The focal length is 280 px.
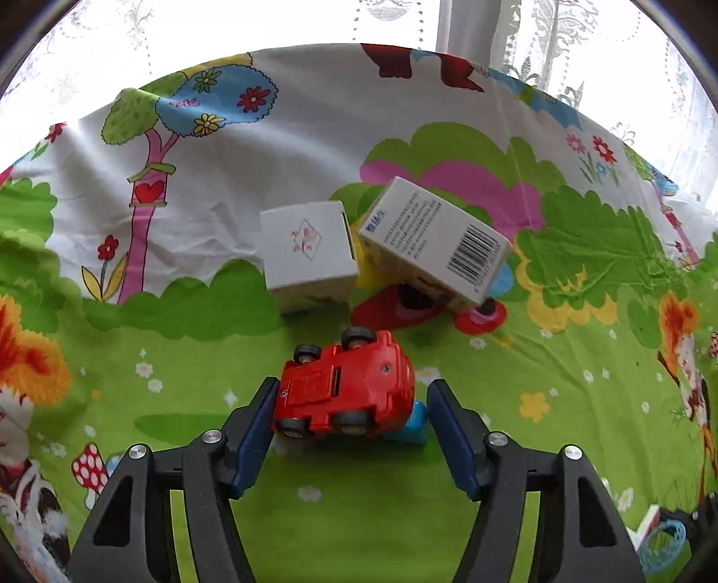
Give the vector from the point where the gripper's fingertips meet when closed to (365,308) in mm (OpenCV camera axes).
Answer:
(6, -35, 23)

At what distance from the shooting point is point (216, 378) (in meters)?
0.124

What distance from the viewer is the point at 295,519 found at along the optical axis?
0.289 ft

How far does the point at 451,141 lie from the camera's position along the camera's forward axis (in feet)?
0.563

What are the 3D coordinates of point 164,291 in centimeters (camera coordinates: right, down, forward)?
(-11.4, -1.1, 13.9)

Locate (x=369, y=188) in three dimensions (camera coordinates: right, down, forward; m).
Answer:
(0.010, -0.079, 0.169)

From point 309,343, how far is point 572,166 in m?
0.282

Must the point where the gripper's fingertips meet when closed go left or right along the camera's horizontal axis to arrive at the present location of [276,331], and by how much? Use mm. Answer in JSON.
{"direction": "left", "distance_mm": 41}

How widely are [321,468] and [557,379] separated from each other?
136mm

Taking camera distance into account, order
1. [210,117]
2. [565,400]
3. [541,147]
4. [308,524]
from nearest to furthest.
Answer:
[308,524] → [565,400] → [210,117] → [541,147]

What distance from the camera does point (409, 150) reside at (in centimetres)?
17.2

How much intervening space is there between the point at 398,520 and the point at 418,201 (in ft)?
0.477

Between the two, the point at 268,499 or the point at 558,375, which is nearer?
the point at 268,499

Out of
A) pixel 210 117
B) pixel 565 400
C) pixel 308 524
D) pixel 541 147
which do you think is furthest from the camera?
pixel 541 147

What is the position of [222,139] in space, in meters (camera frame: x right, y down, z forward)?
(-0.089, -0.115, 0.146)

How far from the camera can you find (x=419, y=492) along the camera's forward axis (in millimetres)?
96

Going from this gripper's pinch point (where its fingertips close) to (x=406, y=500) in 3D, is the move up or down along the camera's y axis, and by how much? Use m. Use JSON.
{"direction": "down", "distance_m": 0.045}

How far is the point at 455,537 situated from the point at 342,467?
0.061 meters

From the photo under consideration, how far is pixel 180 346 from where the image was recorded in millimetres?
132

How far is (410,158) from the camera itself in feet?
0.569

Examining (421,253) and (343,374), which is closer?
(343,374)

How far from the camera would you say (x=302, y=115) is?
160 mm

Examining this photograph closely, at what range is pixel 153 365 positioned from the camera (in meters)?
0.123

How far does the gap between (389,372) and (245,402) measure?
74 millimetres

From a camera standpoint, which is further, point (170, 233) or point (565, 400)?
point (170, 233)

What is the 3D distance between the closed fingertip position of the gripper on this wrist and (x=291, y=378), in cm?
3.6

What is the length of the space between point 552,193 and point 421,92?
0.137m
